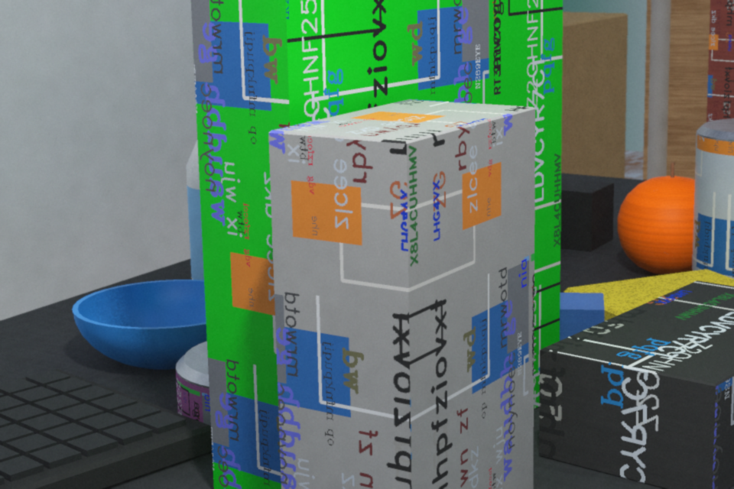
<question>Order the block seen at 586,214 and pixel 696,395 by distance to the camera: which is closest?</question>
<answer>Pixel 696,395.</answer>
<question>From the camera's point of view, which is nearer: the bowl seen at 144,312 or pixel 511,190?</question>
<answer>Pixel 511,190.</answer>
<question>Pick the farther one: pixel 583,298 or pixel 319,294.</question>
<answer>Pixel 583,298.</answer>
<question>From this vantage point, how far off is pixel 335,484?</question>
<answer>53.9 centimetres.</answer>
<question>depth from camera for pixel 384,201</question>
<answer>50.2 centimetres.</answer>
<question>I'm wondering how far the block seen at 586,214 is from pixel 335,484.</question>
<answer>54.2 centimetres.</answer>
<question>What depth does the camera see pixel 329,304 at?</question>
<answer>52.4 centimetres.</answer>
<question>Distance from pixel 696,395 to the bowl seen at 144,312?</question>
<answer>36.8 centimetres.</answer>
